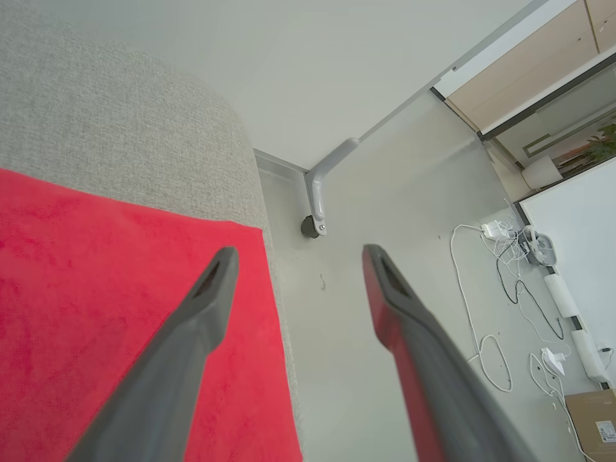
Question: Range to the surface at (396, 292)? Reply in plain English.
Answer: The surface at (396, 292) sits 8.6 centimeters from the camera.

Question: Between the surface at (314, 146) and the surface at (107, 112), which is further from where the shot was taken? Reply in plain English.
Answer: When the surface at (107, 112) and the surface at (314, 146) are compared by camera distance, the farther is the surface at (314, 146).

Question: Which is further into the scene, the surface at (396, 285) or the surface at (240, 354)? Reply in plain English.
Answer: Between the surface at (396, 285) and the surface at (240, 354), the more distant from the lens is the surface at (240, 354).

Question: Find out if the surface at (248, 165) is farther than 70 centimeters from the camera
Answer: no

